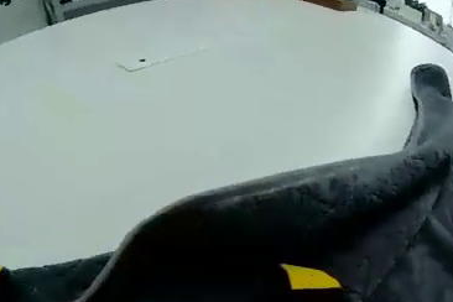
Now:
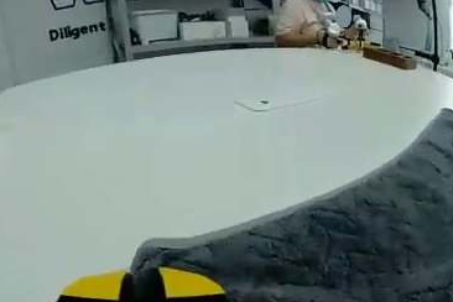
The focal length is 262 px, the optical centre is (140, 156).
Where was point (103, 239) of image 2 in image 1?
out of view
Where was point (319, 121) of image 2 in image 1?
[193, 75]
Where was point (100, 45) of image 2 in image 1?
[32, 7]
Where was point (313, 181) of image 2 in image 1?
[151, 139]
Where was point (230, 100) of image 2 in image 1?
[115, 63]
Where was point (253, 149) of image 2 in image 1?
[109, 112]
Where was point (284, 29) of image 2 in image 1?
out of view
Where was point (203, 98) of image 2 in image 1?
[91, 63]
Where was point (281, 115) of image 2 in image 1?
[155, 73]
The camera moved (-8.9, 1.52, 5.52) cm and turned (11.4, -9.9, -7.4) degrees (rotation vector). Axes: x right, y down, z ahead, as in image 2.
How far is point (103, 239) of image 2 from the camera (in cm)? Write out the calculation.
Match in image 1: out of view, so can't triangulate
Estimated depth: about 15.7 cm
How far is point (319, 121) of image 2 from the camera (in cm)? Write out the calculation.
Match in image 1: (193, 75)
Lens distortion: too large to triangulate
Estimated depth: about 26.9 cm
